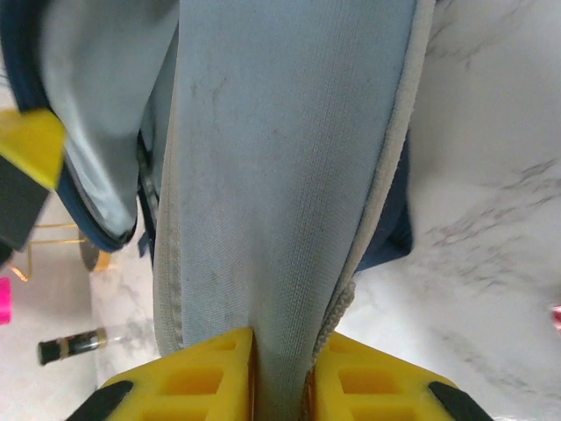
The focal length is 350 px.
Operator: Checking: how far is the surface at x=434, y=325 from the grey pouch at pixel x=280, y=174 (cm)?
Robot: 17.3 cm
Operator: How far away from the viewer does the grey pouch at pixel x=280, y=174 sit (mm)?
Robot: 81 mm
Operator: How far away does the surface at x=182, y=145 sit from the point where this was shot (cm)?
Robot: 11.6 cm
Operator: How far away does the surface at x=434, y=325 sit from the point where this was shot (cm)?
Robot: 20.6 cm
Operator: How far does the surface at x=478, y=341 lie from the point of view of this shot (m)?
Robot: 0.189 m
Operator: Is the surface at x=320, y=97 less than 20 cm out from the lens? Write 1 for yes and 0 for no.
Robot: 1
